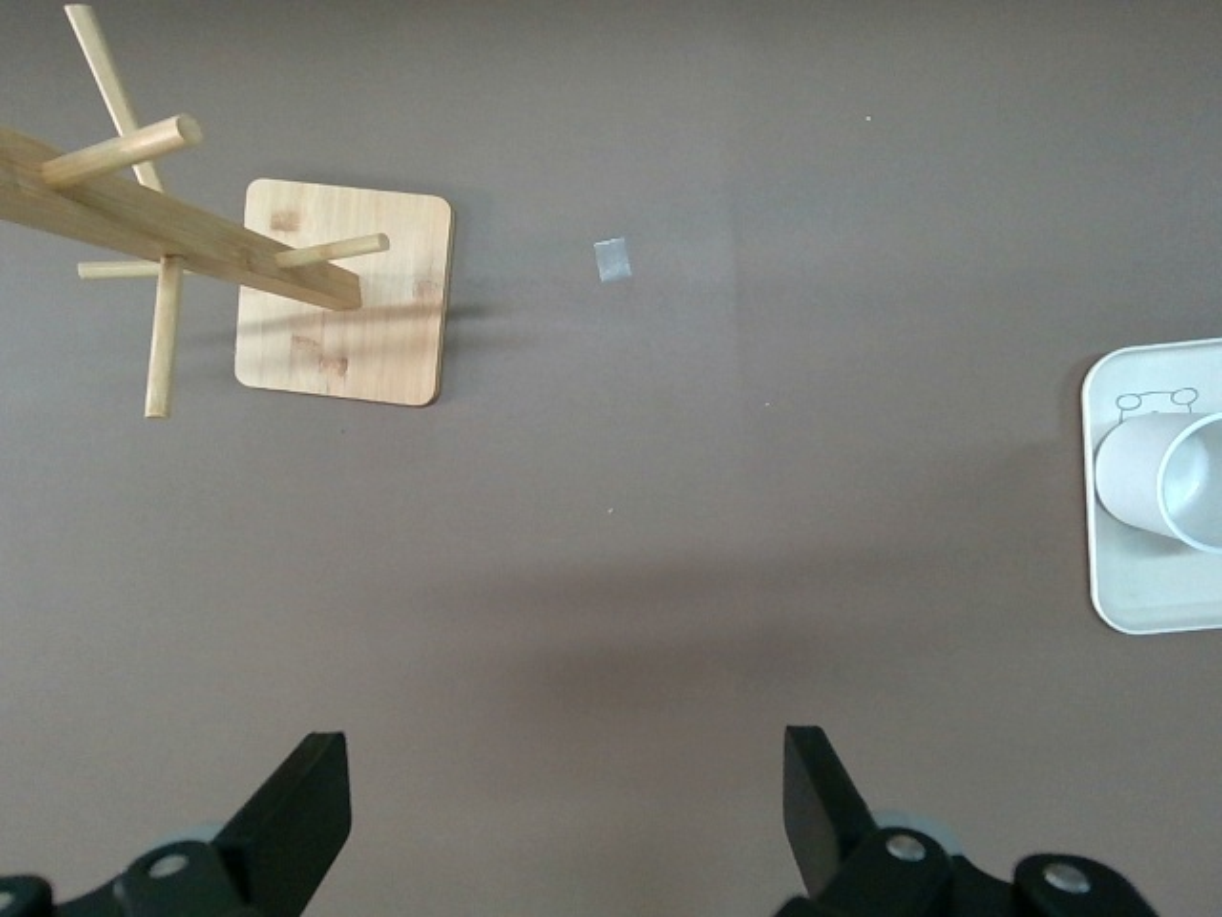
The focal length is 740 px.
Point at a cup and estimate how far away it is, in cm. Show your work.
Position in the image: (1159, 459)
Edges: (1158, 413), (1158, 533)
Span in pixels = 533 - 413 = 120 px
Actual span ≈ 8.5 cm
Depth = focal length · actual span / span in pixels = 740 · 8.5 / 120 = 52.4 cm
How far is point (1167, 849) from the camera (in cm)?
58.7
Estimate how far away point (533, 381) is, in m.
0.576
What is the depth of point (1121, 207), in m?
0.543
